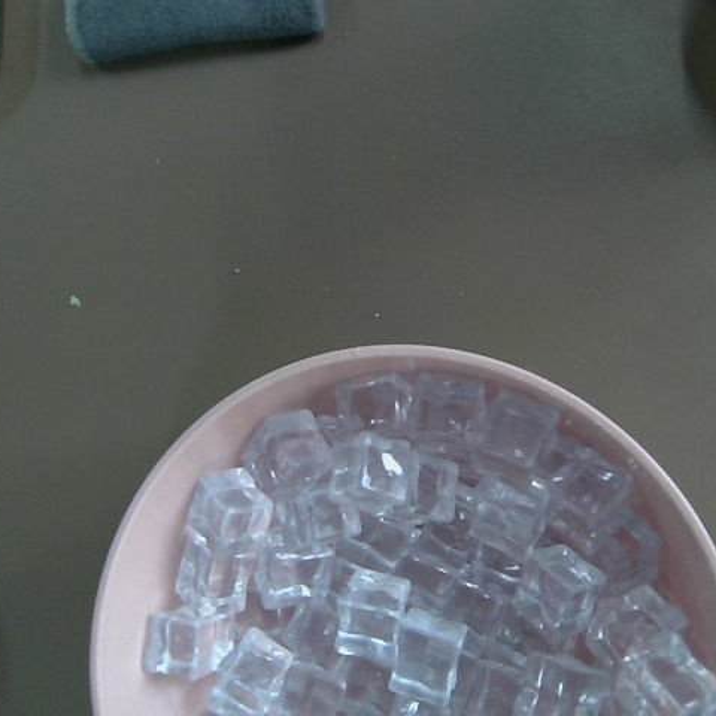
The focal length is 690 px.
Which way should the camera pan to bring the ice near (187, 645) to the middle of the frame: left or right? left
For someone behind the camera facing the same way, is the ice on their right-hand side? no
